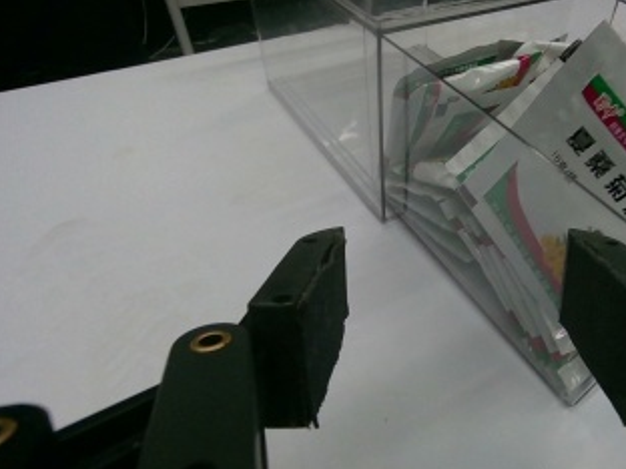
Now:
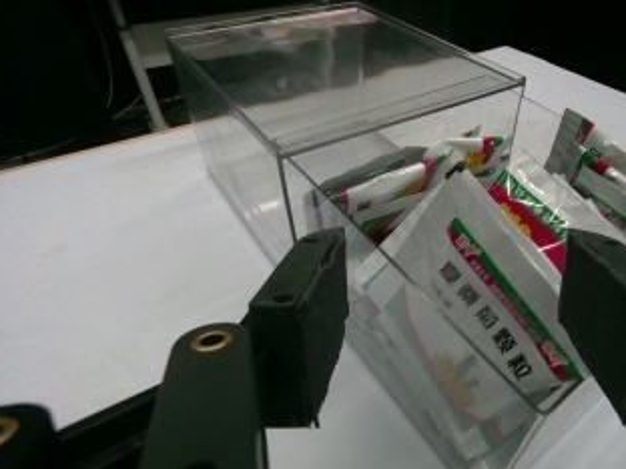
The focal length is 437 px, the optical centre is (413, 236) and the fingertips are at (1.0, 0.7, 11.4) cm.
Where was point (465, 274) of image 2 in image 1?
[600, 140]
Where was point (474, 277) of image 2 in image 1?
[611, 142]
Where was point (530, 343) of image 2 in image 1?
out of view
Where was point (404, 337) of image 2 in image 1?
[504, 226]
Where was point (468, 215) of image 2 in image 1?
[613, 70]
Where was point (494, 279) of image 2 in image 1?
out of view
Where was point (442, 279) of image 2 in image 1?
[569, 149]
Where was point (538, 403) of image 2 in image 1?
out of view
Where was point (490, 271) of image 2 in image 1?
out of view
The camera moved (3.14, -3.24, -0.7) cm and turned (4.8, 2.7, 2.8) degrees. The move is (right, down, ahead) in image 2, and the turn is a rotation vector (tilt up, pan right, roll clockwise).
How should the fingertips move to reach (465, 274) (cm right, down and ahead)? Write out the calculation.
Same point in image 1: (600, 140)
Lens distortion: small
Corrected for the turn = (600, 140) rotated by (-4.8, -2.7, -2.8) degrees = (570, 171)
Parallax in x = 570 - 465 = 105 px
Pixels from centre = 570 - 413 = 157 px
Depth = (focal length · move right - pixels from centre · move ahead) / parallax = (437 · 3.14 - 157 · (-0.7)) / 105 = (1372.18 - (-109.9)) / 105 = 1482.08 / 105 = 14.1 cm
Right of the camera = (x - centre x) · depth / focal length = (465 - 413) · 14.1 / 437 = 1.7 cm
Down from the camera = (y - centre y) · depth / focal length = (274 - 236) · 14.1 / 437 = 1.2 cm
From the fingertips = (right, down, depth) - fingertips = (1.7, 1.2, 14.1) - (1.0, 0.7, 11.4) = (0.7, 0.5, 2.7) cm
Between the fingers? no
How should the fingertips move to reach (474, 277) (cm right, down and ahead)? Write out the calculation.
Same point in image 1: (611, 142)
Lens distortion: small
Corrected for the turn = (611, 142) rotated by (-4.8, -2.7, -2.8) degrees = (580, 172)
Parallax in x = 580 - 474 = 106 px
Pixels from centre = 580 - 413 = 167 px
Depth = (focal length · move right - pixels from centre · move ahead) / parallax = (437 · 3.14 - 167 · (-0.7)) / 106 = (1372.18 - (-116.9)) / 106 = 1489.08 / 106 = 14.0 cm
Right of the camera = (x - centre x) · depth / focal length = (474 - 413) · 14.0 / 437 = 2.0 cm
Down from the camera = (y - centre y) · depth / focal length = (277 - 236) · 14.0 / 437 = 1.3 cm
From the fingertips = (right, down, depth) - fingertips = (2.0, 1.3, 14.0) - (1.0, 0.7, 11.4) = (1.0, 0.6, 2.6) cm
Between the fingers? no
